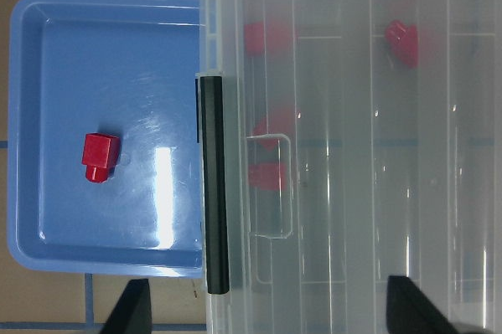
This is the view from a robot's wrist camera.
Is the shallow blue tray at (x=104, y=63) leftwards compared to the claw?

Yes

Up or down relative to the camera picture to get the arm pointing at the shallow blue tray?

Up

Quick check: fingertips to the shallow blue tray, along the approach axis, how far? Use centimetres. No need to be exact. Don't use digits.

Thirty-four centimetres

